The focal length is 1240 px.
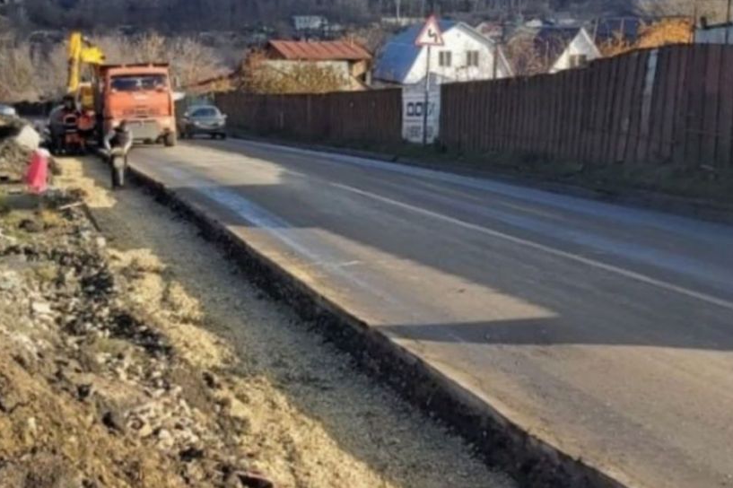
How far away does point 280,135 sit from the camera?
55681 mm

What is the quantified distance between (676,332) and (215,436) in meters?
3.87

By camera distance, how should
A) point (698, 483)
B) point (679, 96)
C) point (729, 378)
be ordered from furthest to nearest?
point (679, 96) → point (729, 378) → point (698, 483)

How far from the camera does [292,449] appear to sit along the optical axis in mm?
6624

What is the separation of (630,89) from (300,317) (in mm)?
15120

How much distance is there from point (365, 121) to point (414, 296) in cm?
3393

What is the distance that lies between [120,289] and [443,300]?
2.98 meters

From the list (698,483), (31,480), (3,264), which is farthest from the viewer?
(3,264)

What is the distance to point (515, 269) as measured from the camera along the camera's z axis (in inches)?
475

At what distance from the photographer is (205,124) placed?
53337mm

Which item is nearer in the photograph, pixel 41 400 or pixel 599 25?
pixel 41 400

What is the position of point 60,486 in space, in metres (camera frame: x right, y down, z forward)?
(-1.18, 0.93, 4.78)

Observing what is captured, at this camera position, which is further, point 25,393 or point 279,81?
point 279,81

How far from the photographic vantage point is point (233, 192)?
20.8m

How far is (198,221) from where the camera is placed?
16632mm

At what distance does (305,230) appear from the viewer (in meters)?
15.4

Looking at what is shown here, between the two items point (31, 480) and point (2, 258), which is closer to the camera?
point (31, 480)

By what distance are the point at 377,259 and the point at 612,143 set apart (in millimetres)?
12851

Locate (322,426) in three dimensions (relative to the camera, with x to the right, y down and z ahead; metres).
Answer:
(-0.25, 1.04, 7.10)

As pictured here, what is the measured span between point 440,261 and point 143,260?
3185 mm

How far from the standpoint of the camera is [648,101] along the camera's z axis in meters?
23.0

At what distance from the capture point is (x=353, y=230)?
15.5 meters

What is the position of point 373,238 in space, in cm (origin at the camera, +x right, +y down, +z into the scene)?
(8, -7, 1469)
